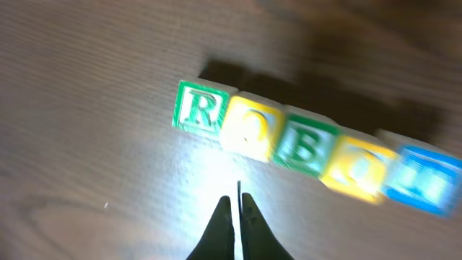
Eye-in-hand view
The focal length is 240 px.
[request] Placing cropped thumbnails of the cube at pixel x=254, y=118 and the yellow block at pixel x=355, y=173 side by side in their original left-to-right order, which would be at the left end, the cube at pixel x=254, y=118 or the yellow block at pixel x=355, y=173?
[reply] The cube
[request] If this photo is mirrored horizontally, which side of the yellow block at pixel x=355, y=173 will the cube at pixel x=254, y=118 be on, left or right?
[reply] Right
